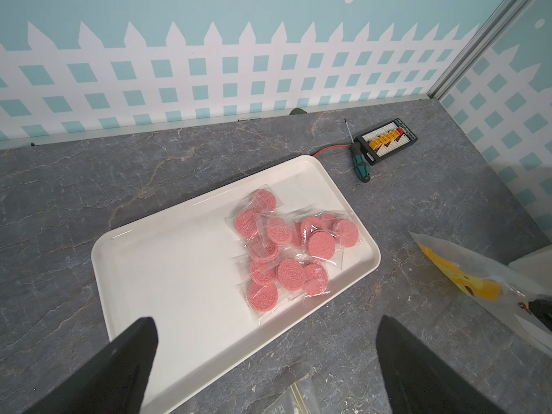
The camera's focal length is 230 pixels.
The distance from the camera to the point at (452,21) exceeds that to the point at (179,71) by 0.12 m.
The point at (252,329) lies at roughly 0.32 m from the camera.
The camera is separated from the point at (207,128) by 0.46 m.
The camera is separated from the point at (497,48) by 0.56 m.
